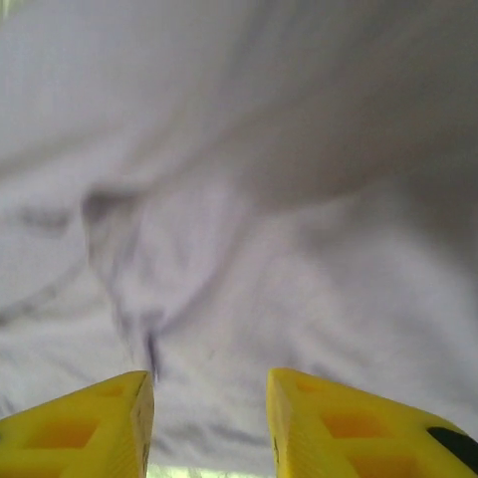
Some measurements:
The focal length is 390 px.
Q1. How much should the claw move across and up or down to aim at the cloth located at (212,193)?
(A) 0.3 centimeters right, 2.1 centimeters up (B) 0.3 centimeters right, 2.1 centimeters down
A1. (A)

Q2. How far in front of the tool tip does the cloth located at (212,193) sit along the tool axis, ignoring sideways offset?
(A) 4.4 centimeters (B) 2.3 centimeters (C) 8.3 centimeters
A2. (C)

